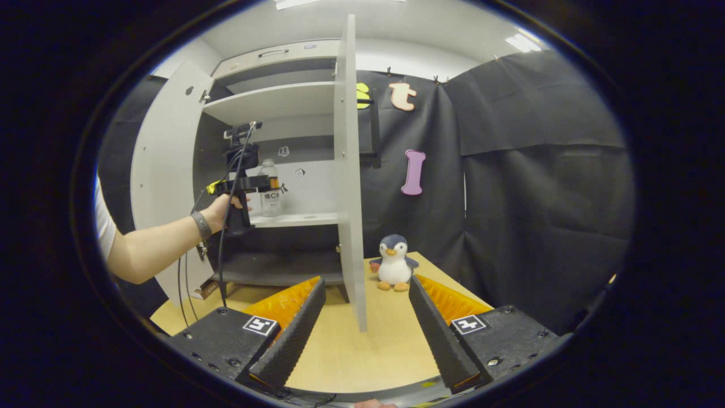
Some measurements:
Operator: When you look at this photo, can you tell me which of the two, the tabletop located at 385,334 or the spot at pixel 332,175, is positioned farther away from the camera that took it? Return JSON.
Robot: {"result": "spot at pixel 332,175"}
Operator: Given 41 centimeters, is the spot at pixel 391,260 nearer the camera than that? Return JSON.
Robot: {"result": false}
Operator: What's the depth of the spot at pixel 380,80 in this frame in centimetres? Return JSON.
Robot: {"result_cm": 90.8}
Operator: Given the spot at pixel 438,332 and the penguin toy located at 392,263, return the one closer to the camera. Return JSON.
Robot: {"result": "spot at pixel 438,332"}
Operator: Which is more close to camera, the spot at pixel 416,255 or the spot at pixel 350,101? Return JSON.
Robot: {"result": "spot at pixel 350,101"}
